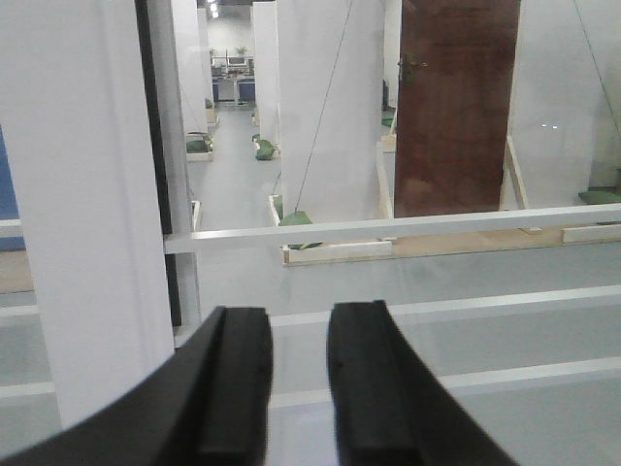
Along the camera's viewing axis, the point at (252, 359) is 3.8 inches out.
From the viewpoint of this photo, the point at (161, 401) is 3.1 inches away.
In this image, the depth of the point at (137, 328) is roughly 12.2 inches.
Looking through the camera, the point at (176, 116) is about 12.2 inches away.
The point at (145, 308) appears at a camera distance of 12.2 inches.
Compared with the point at (130, 423), the point at (159, 113) is farther from the lens by 9.0 inches.
